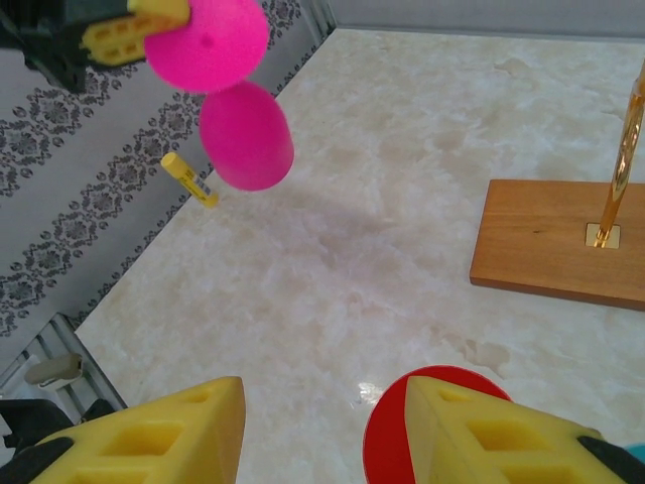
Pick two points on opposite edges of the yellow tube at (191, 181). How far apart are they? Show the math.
Physical size ~ 10.6 cm
Endpoints: (165, 155), (214, 205)
Apparent size = sqrt((214 - 165)**2 + (205 - 155)**2) = 70 px
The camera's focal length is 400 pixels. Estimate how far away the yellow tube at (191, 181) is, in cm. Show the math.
Distance = focal length * physical size / apparent size = 400 * 10.6 / 70 = 60.6 cm
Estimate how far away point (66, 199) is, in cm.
59.5
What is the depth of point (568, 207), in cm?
37.9
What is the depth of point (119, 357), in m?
0.539
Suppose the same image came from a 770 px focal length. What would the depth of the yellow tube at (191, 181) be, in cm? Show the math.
Distance = focal length * physical size / apparent size = 770 * 10.6 / 70 = 116.6 cm
